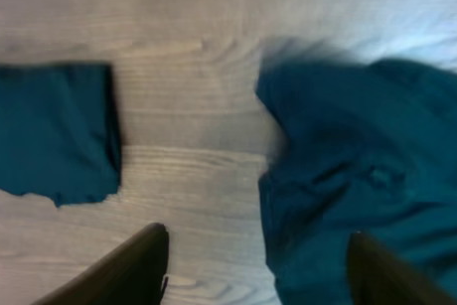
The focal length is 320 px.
Q: Of the left or right border of the picture, which does the fabric at [31, 134] sit nearer to?
A: left
Q: Does dragging the garment at [428, 160] rightward take it away from the middle of the image?
A: yes
